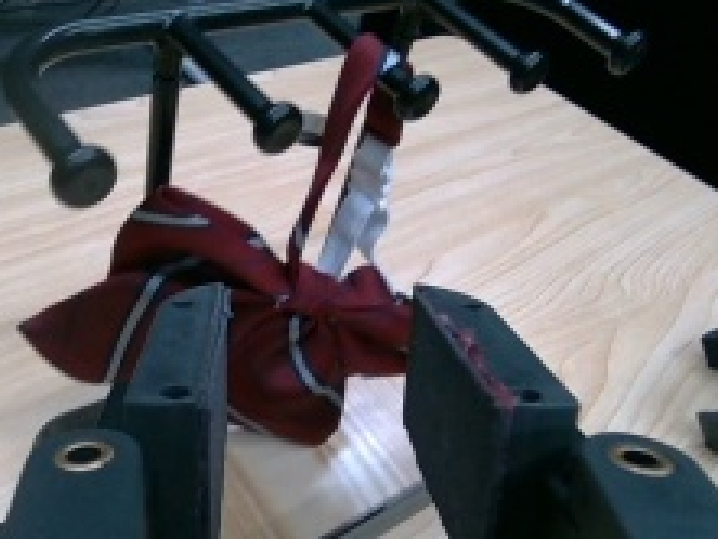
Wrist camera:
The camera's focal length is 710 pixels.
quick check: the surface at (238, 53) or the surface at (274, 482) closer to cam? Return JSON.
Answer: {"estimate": "surface at (274, 482)"}
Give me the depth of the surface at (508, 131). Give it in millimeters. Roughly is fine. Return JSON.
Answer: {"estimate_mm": 584}
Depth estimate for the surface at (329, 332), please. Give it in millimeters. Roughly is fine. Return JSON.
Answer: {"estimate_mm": 248}
